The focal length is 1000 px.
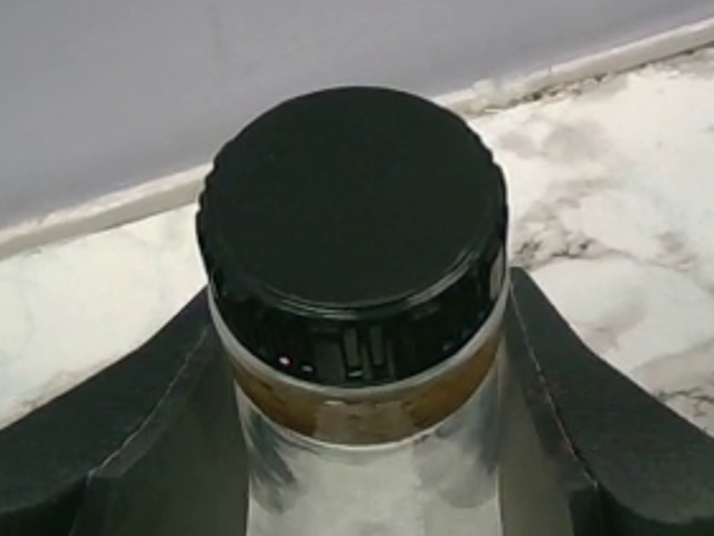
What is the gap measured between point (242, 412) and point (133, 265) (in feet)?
0.94

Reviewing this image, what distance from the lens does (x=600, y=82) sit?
0.43 metres

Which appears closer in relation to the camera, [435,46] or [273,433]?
[273,433]

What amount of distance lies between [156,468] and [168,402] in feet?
0.04

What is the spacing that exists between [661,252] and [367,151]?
29.9 centimetres

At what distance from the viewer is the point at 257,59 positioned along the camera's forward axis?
38.7 cm

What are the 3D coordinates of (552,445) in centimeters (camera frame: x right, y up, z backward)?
(1.6, -1.5, -8.4)

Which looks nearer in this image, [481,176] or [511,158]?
[481,176]

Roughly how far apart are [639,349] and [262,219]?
0.935 ft

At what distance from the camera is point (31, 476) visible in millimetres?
77

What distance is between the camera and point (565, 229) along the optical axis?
0.39 metres

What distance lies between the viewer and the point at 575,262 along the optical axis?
380mm

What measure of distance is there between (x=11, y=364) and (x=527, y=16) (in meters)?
0.25

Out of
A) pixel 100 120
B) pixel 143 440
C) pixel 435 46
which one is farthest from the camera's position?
pixel 435 46

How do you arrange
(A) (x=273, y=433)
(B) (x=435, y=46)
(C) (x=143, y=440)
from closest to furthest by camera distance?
(C) (x=143, y=440)
(A) (x=273, y=433)
(B) (x=435, y=46)

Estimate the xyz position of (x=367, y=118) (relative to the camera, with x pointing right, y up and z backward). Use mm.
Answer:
(1, 16, -106)

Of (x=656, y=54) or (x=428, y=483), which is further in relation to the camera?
(x=656, y=54)

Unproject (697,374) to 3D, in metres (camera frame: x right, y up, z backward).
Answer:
(0.121, -0.038, -0.352)

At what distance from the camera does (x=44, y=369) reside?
0.38 meters

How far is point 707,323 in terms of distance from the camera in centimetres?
36.2

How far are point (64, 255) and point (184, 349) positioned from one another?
1.007 ft

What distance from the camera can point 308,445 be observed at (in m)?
0.11

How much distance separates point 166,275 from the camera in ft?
1.28
